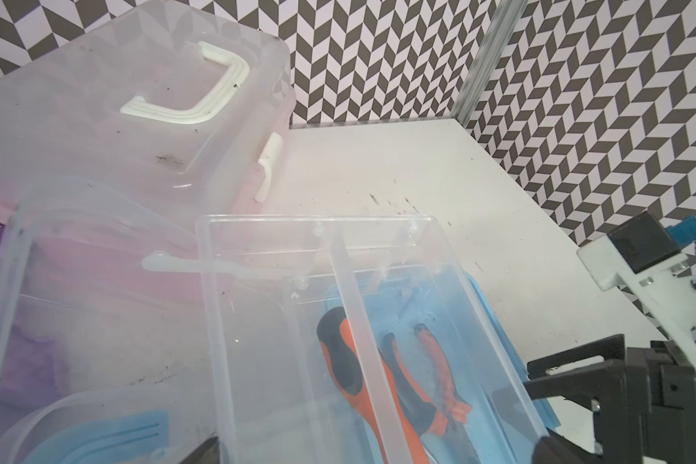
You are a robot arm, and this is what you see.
Is the white handle near 210,105 to your left, gripper-wise? (yes/no) yes
Camera view: the lid near 149,109 left or right of the gripper? left
How far past the fingertips, in the pointing direction, is the lid near 149,109 in cm? A rough figure will do. 18 centimetres
How far does the arm still need to advance before the fingertips are even with the white handle near 210,105 in cm? A rough figure will do. 20 centimetres
As viewed from the wrist camera, by how much is the lid near 149,109 above or below the gripper's line in cm? A rough figure will do. 8 centimetres up
